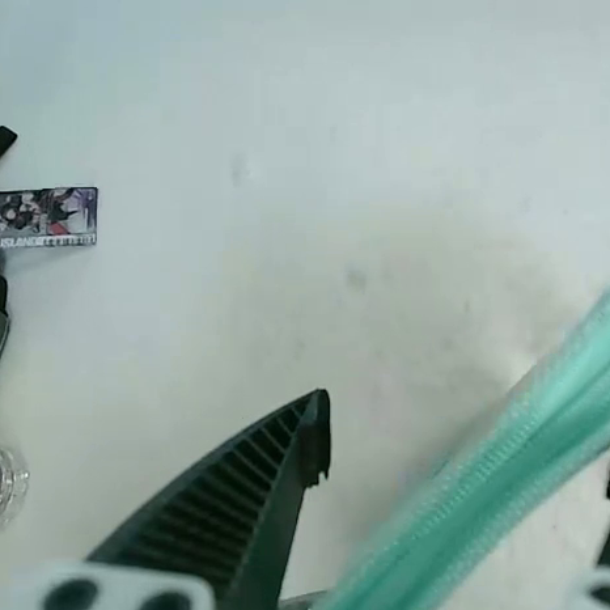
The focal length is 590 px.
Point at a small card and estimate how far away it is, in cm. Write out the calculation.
Pixel: (55, 216)
Opposite edges: (25, 191), (28, 247)
Span in pixels = sqrt((28 - 25)^2 + (247 - 191)^2) = 56 px
Real span: about 4.6 cm
Depth = focal length * real span / span in pixels = 590 * 4.6 / 56 = 48.5 cm
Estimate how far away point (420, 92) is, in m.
0.378
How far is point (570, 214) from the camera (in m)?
0.332
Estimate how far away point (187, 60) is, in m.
0.447
